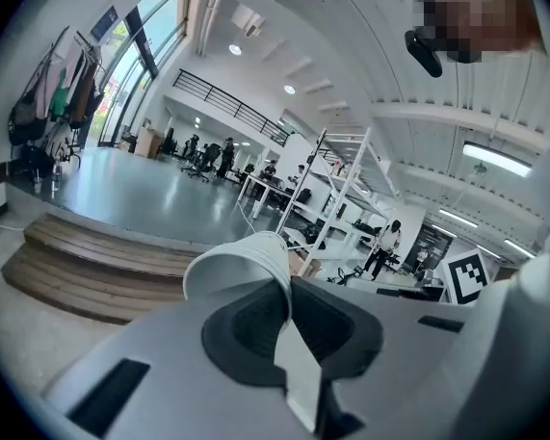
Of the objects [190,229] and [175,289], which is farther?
[190,229]

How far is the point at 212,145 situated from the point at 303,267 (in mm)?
3962

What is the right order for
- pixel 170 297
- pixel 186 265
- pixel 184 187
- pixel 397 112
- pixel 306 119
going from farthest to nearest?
pixel 306 119 → pixel 184 187 → pixel 397 112 → pixel 186 265 → pixel 170 297

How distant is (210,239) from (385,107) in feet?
9.923

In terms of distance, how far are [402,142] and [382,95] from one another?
1.275m

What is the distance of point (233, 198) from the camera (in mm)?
3809

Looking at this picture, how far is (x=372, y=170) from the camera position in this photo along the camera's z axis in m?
1.625

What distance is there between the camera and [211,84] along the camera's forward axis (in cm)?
419.5

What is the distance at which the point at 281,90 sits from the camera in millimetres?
5447

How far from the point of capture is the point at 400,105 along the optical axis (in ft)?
4.153

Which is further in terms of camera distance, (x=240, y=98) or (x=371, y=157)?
(x=240, y=98)

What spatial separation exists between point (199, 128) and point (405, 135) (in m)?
7.326

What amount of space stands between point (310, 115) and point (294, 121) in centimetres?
98.5

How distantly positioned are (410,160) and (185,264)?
4.506 metres

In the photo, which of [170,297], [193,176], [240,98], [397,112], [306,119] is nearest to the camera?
[170,297]

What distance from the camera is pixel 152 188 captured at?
195.7 cm

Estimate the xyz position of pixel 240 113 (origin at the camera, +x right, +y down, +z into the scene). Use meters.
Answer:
(-1.620, -4.752, 5.449)

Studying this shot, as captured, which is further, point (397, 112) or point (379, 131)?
point (379, 131)

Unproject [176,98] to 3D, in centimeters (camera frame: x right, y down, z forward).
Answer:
(-388.8, -455.5, 390.5)

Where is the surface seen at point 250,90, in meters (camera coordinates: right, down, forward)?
(-1.160, -5.701, 5.015)

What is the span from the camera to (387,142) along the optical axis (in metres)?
2.261

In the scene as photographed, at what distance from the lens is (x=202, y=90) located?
4.165 meters

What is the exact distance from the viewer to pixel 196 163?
382.6cm
